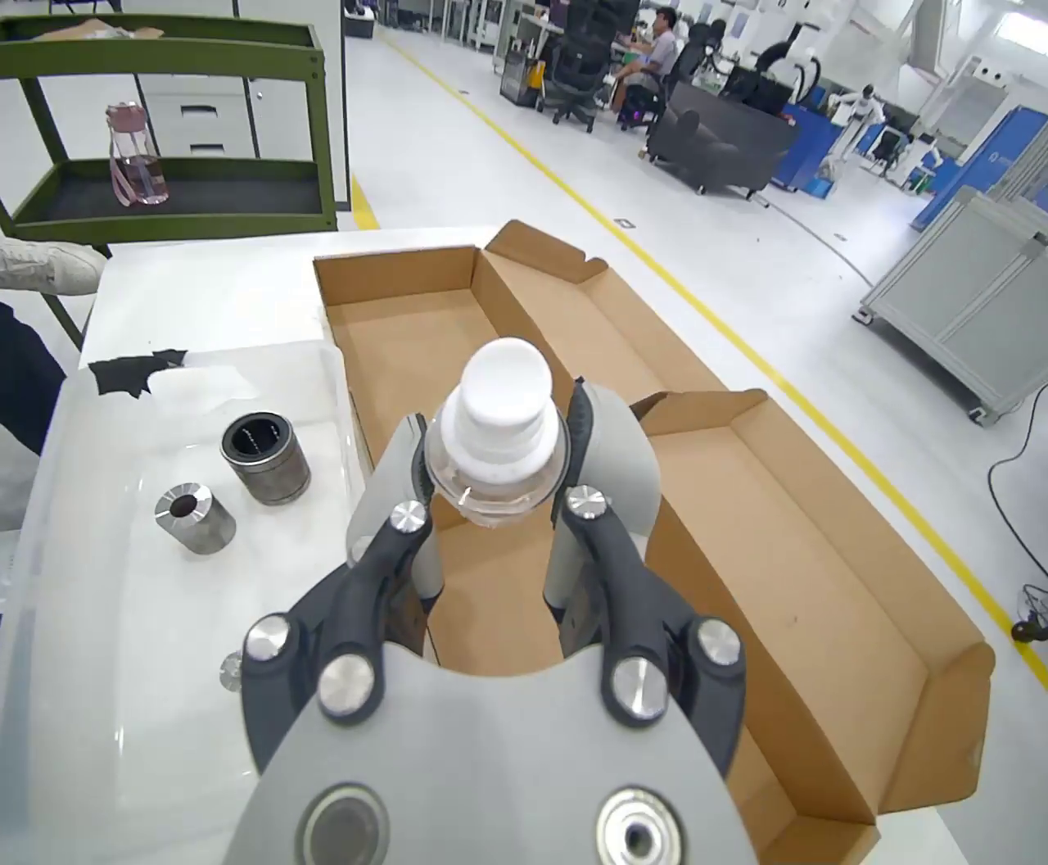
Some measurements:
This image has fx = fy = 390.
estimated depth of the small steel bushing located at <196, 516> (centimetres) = 27
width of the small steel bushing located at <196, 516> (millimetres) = 38
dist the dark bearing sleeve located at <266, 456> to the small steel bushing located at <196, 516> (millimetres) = 62
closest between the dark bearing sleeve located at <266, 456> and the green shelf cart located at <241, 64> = dark bearing sleeve
